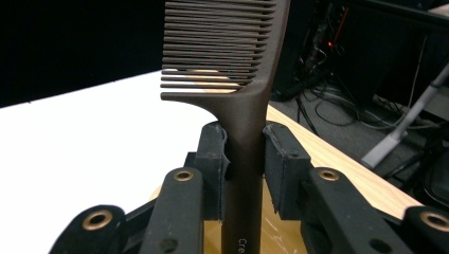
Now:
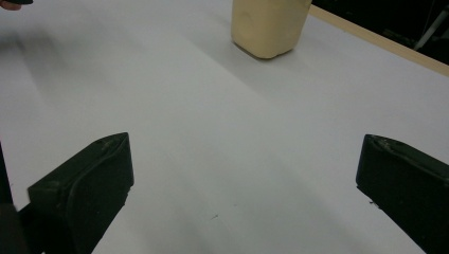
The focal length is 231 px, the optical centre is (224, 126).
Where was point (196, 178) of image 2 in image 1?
out of view
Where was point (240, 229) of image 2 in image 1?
out of view
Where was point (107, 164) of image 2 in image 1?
on the gripper
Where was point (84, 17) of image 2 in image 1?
out of view
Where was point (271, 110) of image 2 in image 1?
out of view
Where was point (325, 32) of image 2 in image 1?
hidden
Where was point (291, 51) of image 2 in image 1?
out of view
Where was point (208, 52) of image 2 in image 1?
out of view
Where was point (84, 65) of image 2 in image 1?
out of view
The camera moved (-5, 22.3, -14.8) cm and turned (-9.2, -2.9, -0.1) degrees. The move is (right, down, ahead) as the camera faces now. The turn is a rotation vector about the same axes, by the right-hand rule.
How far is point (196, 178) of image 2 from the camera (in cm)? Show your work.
In image 1: out of view, so can't triangulate
Estimated depth ≈ 20.1 cm
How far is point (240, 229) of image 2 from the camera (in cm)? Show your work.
In image 1: out of view, so can't triangulate
Estimated depth ≈ 17.5 cm
